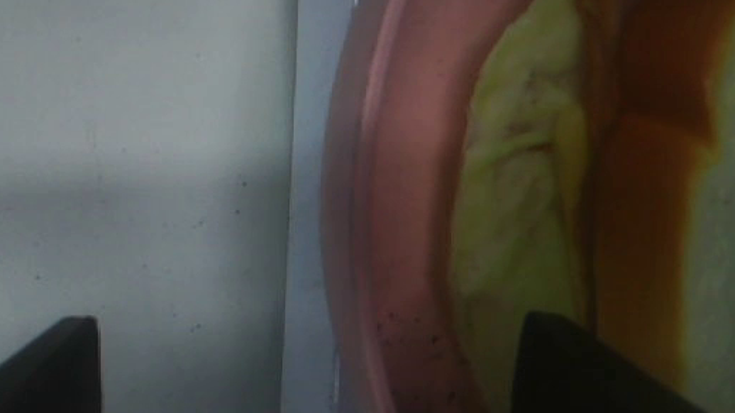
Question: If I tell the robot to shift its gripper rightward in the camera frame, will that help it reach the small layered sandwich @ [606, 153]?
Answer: Yes

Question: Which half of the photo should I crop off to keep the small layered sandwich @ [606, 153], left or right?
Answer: Left

